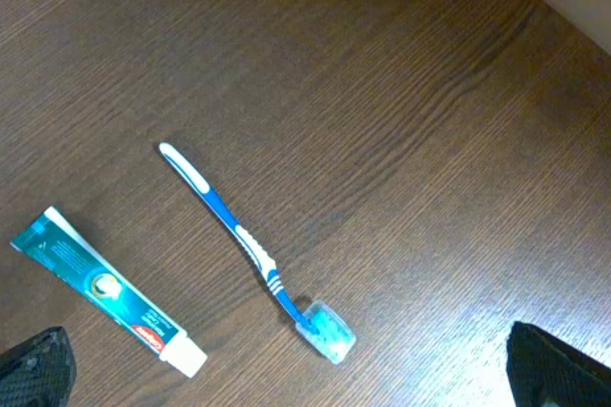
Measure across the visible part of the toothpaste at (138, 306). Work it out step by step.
Real span ≈ 14.4 cm
Opposite edges: (31, 225), (205, 358)
Apparent span = √((205 − 31)² + (358 − 225)²) = 219 px
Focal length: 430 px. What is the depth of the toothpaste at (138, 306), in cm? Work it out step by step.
Depth = focal length × real span / apparent span = 430 × 14.4 / 219 = 28.3 cm
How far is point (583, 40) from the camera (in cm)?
35.7
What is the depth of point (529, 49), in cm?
35.1
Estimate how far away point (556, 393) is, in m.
0.077
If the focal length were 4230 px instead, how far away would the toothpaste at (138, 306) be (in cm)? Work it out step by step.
Depth = focal length × real span / apparent span = 4230 × 14.4 / 219 = 278.1 cm
